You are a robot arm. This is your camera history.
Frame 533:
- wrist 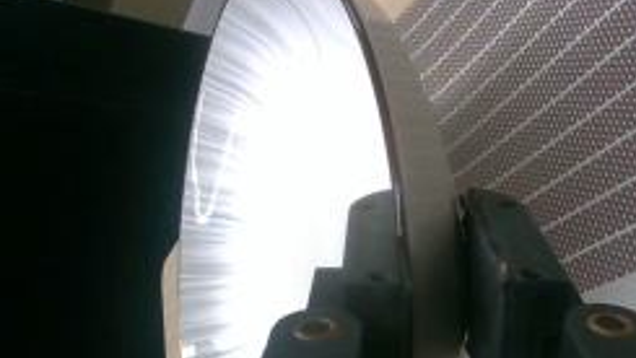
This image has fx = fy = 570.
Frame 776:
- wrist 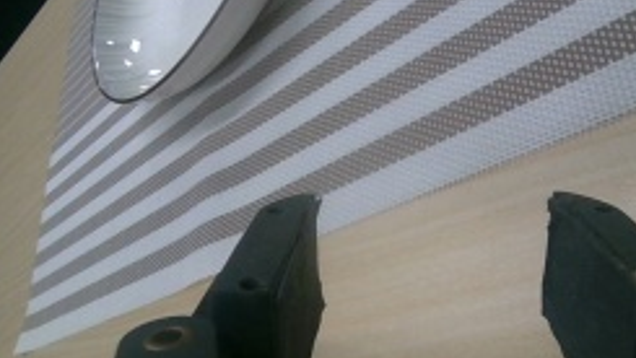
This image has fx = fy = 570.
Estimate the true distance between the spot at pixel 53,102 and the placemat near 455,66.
Straight line: 16.3 inches.
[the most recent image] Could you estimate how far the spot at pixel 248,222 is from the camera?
Its depth is about 9.6 inches.
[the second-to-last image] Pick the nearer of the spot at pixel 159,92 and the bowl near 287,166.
The nearer one is the bowl near 287,166.
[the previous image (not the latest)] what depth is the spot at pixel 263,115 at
8.6 inches from the camera.
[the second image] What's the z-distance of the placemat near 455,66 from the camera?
Somewhere near 7.0 inches.
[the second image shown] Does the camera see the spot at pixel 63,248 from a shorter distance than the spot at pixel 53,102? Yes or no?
Yes
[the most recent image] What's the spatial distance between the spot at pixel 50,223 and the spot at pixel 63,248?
That's roughly 1.5 inches.
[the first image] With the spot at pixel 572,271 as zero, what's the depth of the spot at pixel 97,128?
It's 48.4 inches farther away.
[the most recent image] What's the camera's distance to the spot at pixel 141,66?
The depth is 12.5 inches.
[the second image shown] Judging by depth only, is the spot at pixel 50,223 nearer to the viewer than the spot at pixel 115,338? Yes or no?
No
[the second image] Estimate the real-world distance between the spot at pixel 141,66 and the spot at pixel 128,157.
Roughly 2.4 inches.
